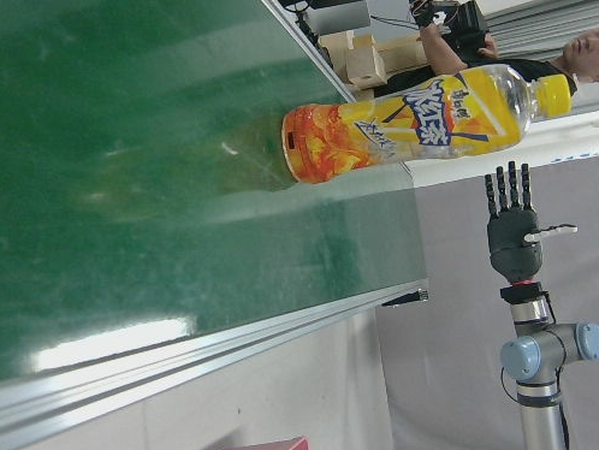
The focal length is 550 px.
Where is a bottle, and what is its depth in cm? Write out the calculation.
Pixel: (479, 111)
Endpoints: (284, 149), (570, 92)
Apparent size = √((570 - 284)² + (149 - 92)²) = 292 px
Real size ≈ 21.8 cm
Distance = focal length · real size / apparent size = 550 · 21.8 / 292 = 41.1 cm
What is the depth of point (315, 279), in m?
0.456
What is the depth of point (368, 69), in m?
1.796
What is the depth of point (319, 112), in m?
0.447
